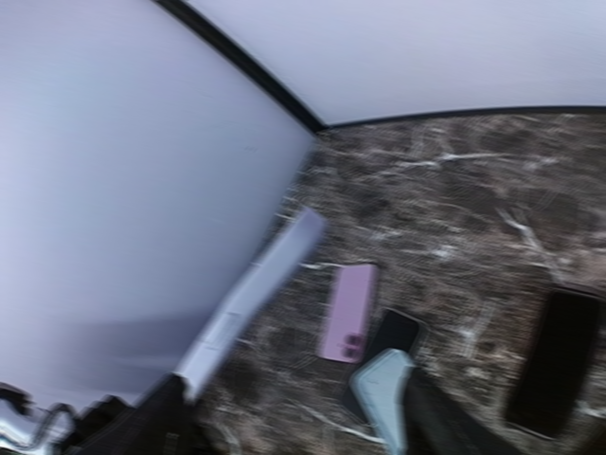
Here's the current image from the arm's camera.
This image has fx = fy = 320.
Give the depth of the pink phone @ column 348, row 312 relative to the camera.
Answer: 17.7 inches.
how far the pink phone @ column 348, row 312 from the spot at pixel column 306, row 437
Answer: Roughly 7.6 inches in a straight line.
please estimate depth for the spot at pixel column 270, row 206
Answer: Close to 29.7 inches.
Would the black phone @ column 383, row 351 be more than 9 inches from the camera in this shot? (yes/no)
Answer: Yes.
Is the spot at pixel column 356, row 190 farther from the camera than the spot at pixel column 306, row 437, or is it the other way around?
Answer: The spot at pixel column 356, row 190 is the farther one.
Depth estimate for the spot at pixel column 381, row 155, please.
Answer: Looks like 22.4 inches.
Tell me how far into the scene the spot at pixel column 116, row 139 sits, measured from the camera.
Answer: Close to 21.3 inches.
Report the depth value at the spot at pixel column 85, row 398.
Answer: Estimated at 20.9 inches.
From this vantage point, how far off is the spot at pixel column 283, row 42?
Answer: It's about 22.1 inches away.
